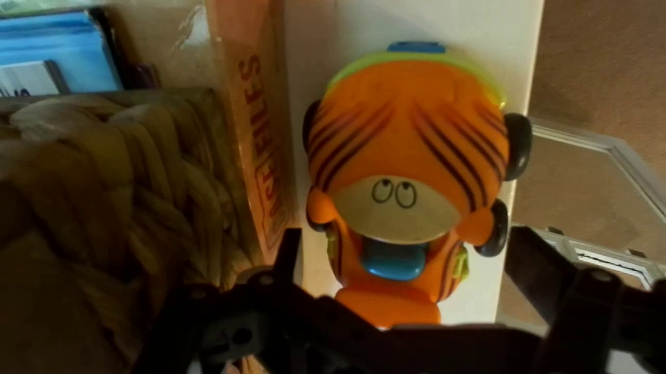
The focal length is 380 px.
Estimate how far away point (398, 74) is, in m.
0.139
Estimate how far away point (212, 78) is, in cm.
14.2
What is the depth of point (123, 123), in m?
0.106
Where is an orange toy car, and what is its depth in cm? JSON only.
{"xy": [412, 142], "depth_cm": 13.3}
